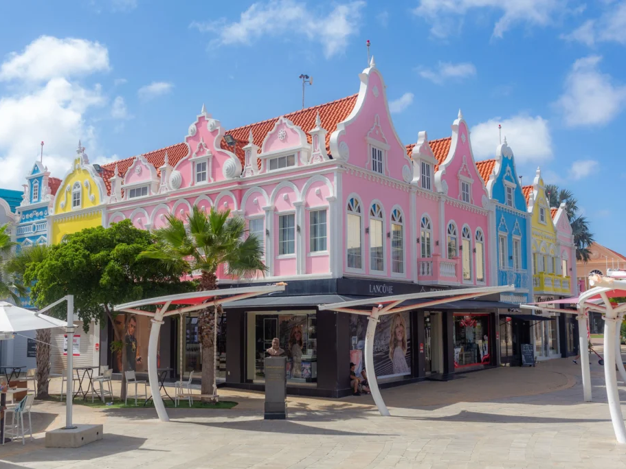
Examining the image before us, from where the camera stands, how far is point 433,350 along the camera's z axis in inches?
1005

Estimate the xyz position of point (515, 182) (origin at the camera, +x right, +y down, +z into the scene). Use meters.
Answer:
(10.44, -2.66, 32.98)

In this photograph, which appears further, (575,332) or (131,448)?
(575,332)

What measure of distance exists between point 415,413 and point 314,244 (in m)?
6.43

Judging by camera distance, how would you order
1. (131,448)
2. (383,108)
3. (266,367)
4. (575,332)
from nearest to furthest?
(131,448) → (266,367) → (383,108) → (575,332)

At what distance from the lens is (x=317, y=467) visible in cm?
997

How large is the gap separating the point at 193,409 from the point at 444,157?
15727 millimetres

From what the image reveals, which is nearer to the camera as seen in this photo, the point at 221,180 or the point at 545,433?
the point at 545,433

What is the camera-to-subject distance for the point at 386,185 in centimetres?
2215

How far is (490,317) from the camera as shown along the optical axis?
30275mm

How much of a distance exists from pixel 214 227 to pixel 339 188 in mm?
4387

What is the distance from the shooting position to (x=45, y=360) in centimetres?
1971

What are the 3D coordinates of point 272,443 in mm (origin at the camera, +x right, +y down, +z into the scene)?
(-770, 3962, 12094)

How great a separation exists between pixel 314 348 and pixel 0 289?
33.2 feet

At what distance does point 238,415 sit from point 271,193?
8.08 meters

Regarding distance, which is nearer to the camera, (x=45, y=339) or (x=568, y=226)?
(x=45, y=339)

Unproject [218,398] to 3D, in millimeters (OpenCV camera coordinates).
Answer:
(-2737, 4738, 18379)

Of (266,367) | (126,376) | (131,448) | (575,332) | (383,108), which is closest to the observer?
(131,448)

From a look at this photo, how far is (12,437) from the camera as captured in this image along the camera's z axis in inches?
491

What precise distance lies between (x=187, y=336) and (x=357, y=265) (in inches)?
306

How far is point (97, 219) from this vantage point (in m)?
27.4

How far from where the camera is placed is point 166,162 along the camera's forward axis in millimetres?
25098

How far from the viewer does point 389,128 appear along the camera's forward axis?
2281 cm
